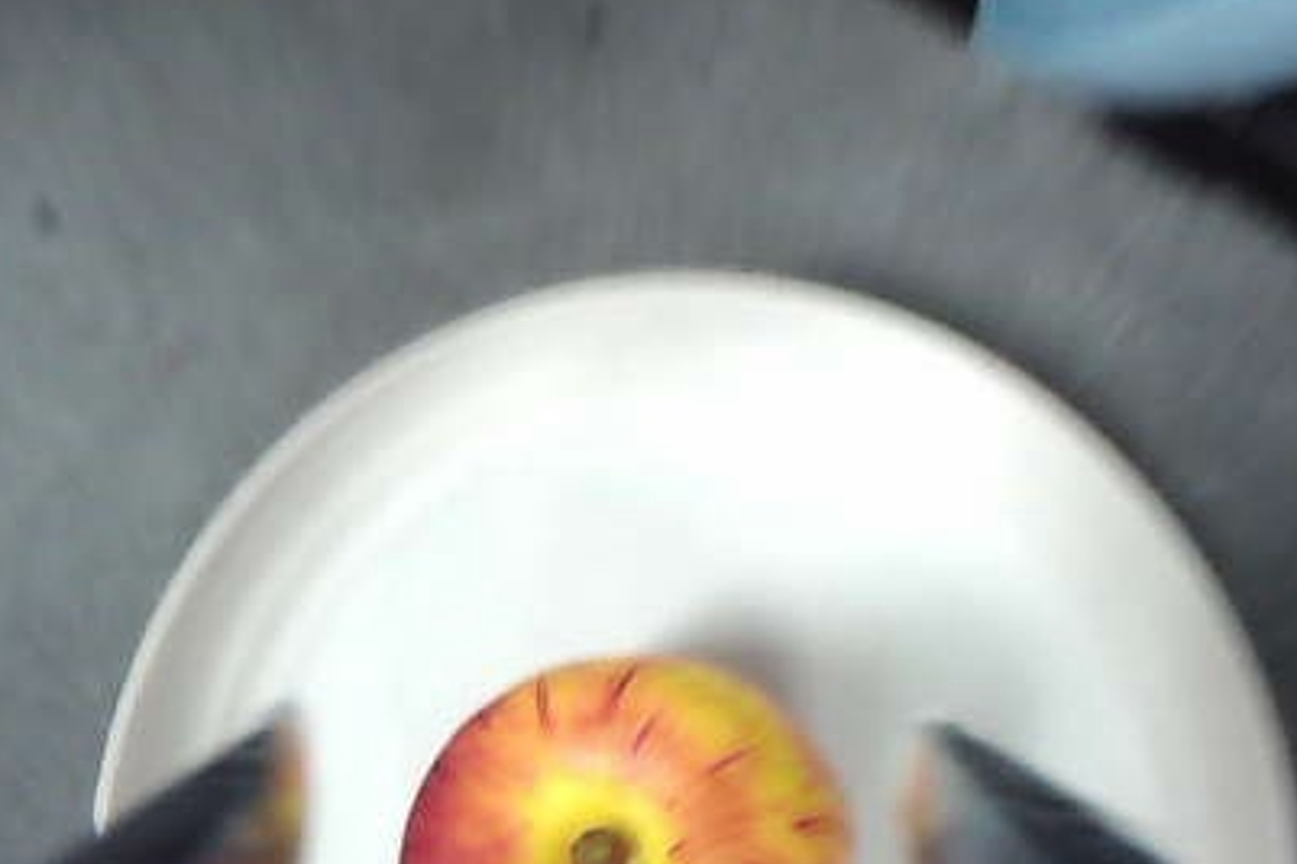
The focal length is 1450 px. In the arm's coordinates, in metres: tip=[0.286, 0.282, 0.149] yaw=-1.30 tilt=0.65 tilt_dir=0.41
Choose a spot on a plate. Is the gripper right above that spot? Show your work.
Plate: pixel (522, 477)
Going straight down, the gripper lands at: (679, 817)
Offset right in the image ≈ -0.030 m
Offset up in the image ≈ 0.062 m
Image right, in the arm's axes = (cos(yaw), sin(yaw)) = (cos(-1.30), sin(-1.30)) = (0.267, -0.964)
Image up, in the arm's axes = (-sin(yaw), cos(yaw)) = (0.964, 0.267)
Move = offset right × image right + offset up × image up = -0.030 × (0.267, -0.964) + 0.062 × (0.964, 0.267) = (0.052, 0.045) m
Goal = tip + move = (0.286, 0.282) + (0.052, 0.045) = (0.338, 0.327) m
Distance to move = √(0.052² + 0.045²) = 0.069 m
Lined up (within 0.02 m)? 0.069 ≥ 0.02, so no
